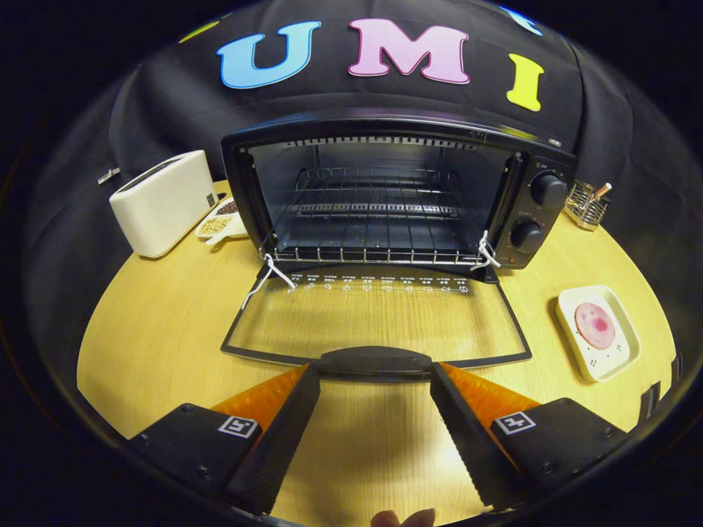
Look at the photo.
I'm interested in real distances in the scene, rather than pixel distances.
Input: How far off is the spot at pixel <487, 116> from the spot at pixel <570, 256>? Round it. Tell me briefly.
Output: The distance is about 0.57 meters.
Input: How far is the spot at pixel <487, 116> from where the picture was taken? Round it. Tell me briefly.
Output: The camera is 0.52 meters from the spot at pixel <487, 116>.
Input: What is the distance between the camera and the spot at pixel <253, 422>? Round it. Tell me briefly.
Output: 0.07 meters, roughly.
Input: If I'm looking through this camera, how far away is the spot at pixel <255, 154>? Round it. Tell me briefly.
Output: Approximately 0.19 meters.
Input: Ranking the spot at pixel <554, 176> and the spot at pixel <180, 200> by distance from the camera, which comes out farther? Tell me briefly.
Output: That would be the spot at pixel <180, 200>.
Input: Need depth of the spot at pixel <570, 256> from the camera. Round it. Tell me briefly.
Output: Approximately 0.29 meters.
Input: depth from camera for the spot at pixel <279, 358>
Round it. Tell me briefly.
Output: It's roughly 0.21 meters from the lens.
